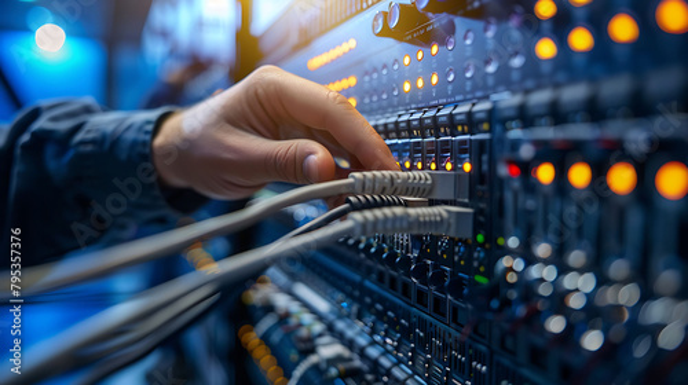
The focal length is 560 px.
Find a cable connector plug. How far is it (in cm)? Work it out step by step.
Position in the image: (414, 222)
Edge pixels: (348, 219), (472, 222)
Size in pixels = √((472 − 348)² + (222 − 219)²) = 124 px
Real size ≈ 4.8 cm
Distance from the camera = focal length × real size / size in pixels = 560 × 4.8 / 124 = 21.7 cm
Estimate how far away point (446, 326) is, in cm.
24.3
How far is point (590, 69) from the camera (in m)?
0.174
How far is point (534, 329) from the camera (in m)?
0.194
